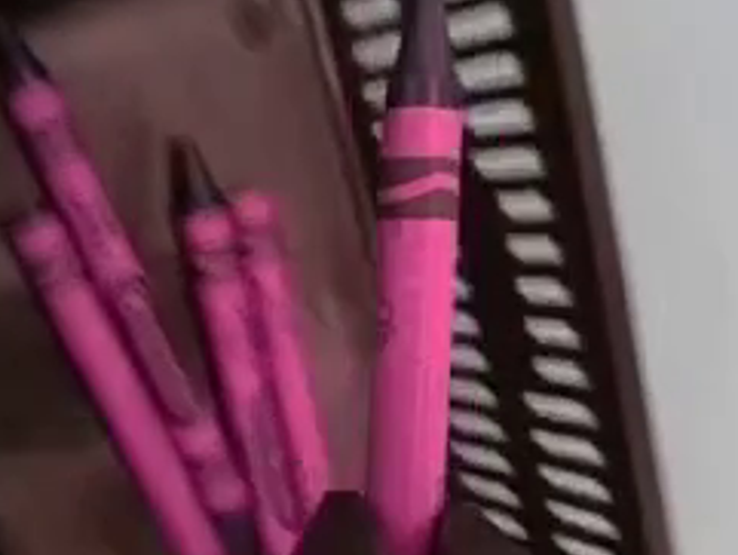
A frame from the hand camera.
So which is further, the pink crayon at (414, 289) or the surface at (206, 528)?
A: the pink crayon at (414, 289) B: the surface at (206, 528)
B
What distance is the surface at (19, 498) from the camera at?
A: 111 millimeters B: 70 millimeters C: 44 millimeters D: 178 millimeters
D
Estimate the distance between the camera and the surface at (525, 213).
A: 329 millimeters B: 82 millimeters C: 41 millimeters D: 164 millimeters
D
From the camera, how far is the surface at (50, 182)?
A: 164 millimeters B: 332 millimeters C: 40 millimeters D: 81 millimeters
A
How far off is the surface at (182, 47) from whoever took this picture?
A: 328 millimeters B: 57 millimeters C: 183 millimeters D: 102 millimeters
C
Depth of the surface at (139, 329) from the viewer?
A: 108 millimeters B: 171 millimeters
B
